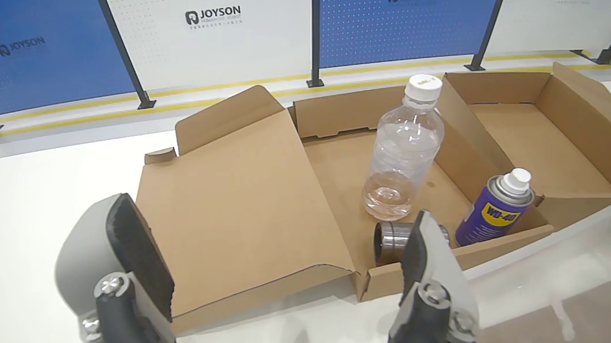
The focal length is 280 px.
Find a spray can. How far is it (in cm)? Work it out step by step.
Position in the image: (506, 195)
Edges: (479, 195), (511, 224)
Size in pixels = sqrt((511 - 479)^2 + (224 - 195)^2) = 43 px
Real size ≈ 4.1 cm
Depth = focal length * real size / size in pixels = 280 * 4.1 / 43 = 26.7 cm
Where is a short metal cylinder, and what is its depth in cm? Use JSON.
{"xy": [390, 235], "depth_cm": 29.7}
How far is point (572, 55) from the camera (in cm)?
224.6
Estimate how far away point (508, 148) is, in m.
0.447
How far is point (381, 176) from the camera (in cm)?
31.6
